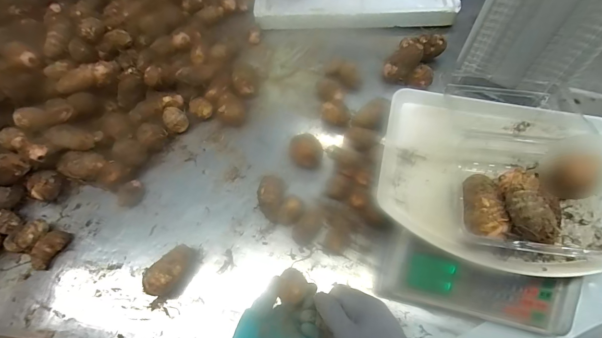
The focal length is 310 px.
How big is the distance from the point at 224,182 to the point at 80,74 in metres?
0.34

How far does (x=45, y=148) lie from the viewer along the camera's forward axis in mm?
549

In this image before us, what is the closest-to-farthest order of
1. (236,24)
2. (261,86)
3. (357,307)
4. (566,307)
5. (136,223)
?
(357,307) < (566,307) < (136,223) < (261,86) < (236,24)

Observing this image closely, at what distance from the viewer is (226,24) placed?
29.10 inches

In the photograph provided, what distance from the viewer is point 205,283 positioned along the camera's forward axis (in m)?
0.49

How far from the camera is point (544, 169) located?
38.4cm

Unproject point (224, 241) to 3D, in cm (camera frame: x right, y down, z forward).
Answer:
(-12.8, 12.2, 52.3)

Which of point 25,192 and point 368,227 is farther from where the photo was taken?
point 25,192

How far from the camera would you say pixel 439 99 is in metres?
0.44

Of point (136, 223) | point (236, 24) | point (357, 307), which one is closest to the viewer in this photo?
point (357, 307)

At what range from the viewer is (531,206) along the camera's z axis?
32.4cm

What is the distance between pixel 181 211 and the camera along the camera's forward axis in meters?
0.56

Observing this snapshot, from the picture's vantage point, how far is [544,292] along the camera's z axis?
0.41m

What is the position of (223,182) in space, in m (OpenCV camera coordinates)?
(-0.142, 0.024, 0.572)

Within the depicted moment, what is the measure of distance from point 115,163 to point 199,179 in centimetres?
15.3

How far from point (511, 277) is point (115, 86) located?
2.451 ft

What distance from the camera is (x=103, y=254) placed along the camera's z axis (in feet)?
1.75

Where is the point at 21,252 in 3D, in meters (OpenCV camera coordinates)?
(-0.471, 0.140, 0.529)

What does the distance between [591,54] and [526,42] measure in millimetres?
84

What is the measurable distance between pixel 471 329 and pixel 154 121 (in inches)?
24.88

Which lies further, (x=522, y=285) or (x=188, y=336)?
(x=188, y=336)

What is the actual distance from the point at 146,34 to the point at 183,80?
157mm

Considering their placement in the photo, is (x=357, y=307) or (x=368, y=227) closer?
(x=357, y=307)
